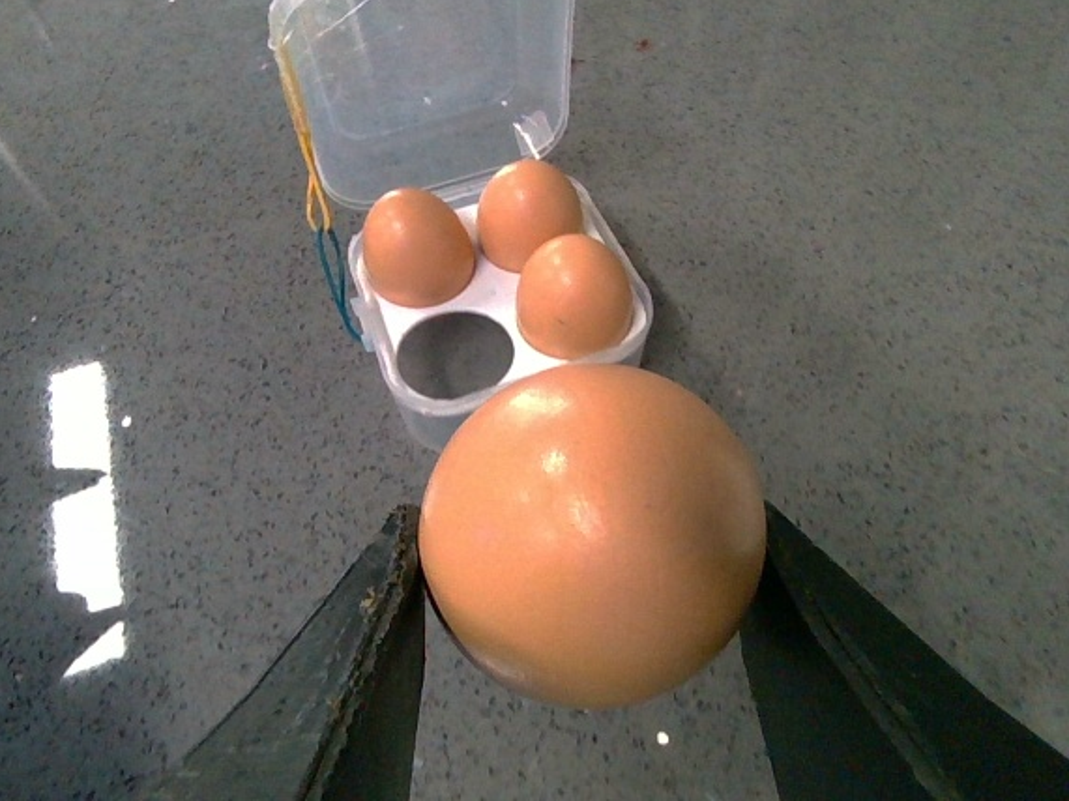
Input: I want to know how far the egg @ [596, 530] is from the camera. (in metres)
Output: 0.080 metres
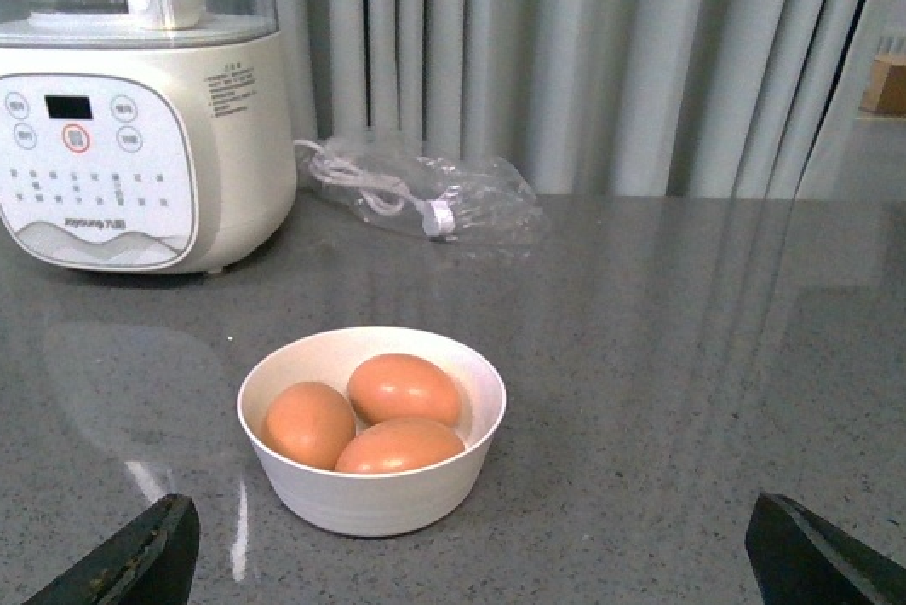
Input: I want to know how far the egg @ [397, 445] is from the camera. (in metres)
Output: 0.279 metres
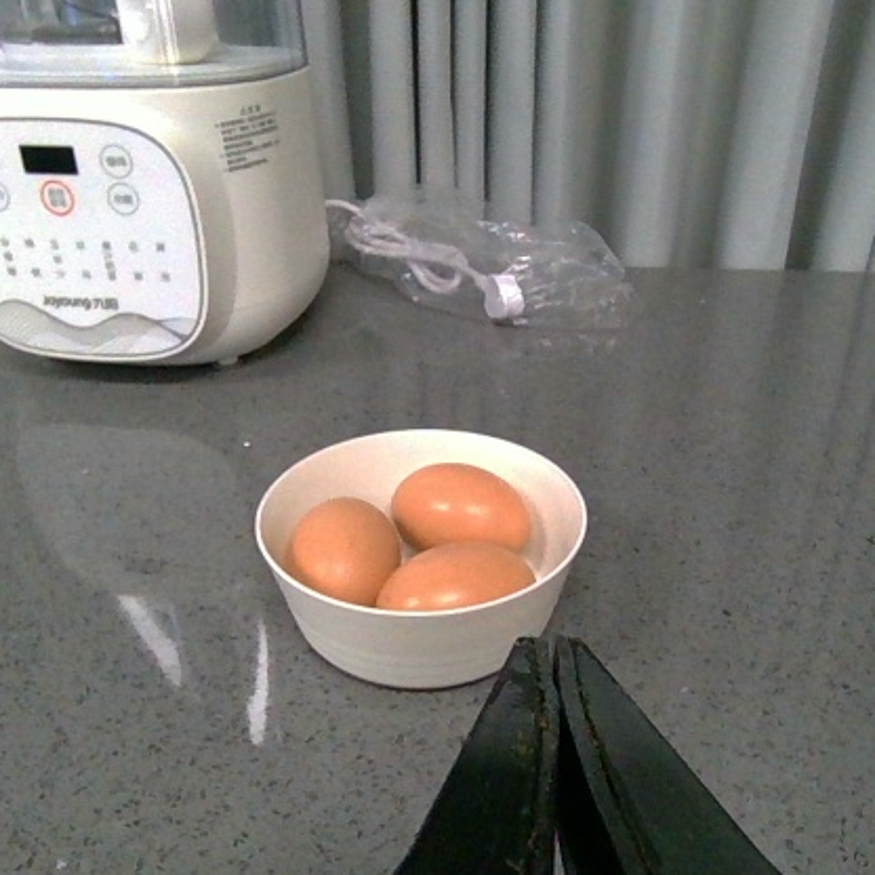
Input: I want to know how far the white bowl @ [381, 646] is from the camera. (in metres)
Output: 0.270 metres
